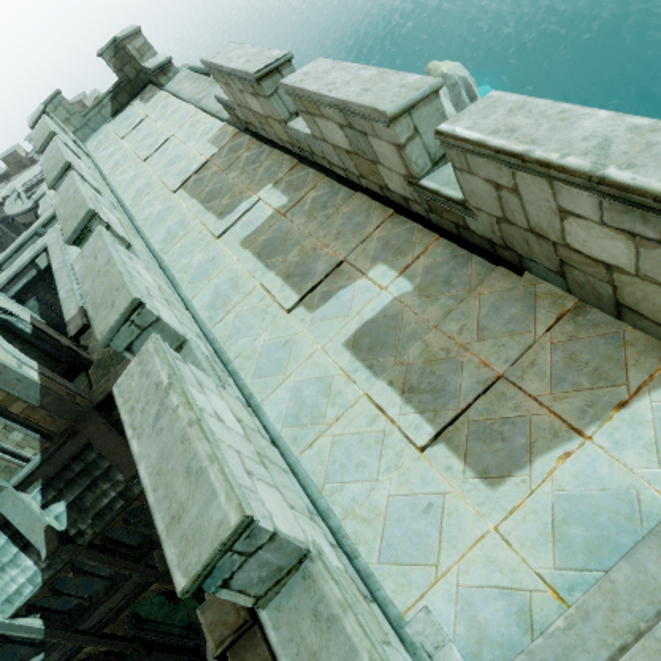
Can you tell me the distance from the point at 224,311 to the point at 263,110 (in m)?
3.27

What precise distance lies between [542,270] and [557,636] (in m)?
2.78

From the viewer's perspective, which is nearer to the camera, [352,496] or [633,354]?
[633,354]

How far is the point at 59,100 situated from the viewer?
48.6 feet

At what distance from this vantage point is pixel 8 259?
29075 millimetres

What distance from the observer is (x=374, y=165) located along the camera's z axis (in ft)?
19.0

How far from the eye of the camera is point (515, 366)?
410cm

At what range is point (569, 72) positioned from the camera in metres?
49.0

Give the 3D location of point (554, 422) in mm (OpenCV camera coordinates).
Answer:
(1663, 690, 3694)

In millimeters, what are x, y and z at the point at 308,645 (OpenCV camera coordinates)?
(-139, 1997, 3089)

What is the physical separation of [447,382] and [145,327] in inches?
124

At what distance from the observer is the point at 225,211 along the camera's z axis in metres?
8.31

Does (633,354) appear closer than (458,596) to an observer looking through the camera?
No

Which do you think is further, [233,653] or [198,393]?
[233,653]

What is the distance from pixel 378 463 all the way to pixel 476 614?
4.54 ft

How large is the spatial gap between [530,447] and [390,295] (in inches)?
87.6

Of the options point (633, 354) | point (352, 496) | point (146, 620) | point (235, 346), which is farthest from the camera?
point (146, 620)

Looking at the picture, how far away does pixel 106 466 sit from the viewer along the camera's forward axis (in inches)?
598

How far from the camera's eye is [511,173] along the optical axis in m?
3.64

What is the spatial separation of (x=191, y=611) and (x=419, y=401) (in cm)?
2224

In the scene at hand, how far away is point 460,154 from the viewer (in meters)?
4.03

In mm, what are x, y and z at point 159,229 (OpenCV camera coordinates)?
(-3044, -1780, 9255)

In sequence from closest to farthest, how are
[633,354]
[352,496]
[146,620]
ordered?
1. [633,354]
2. [352,496]
3. [146,620]
